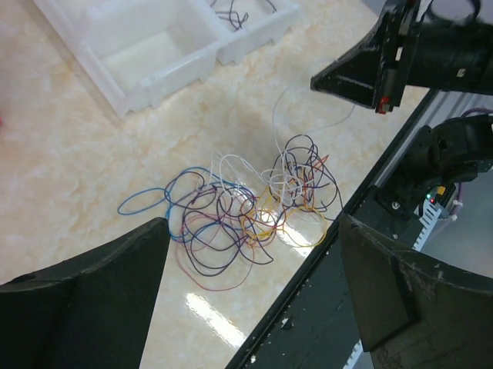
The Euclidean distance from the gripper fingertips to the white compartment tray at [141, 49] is 17.0 in.
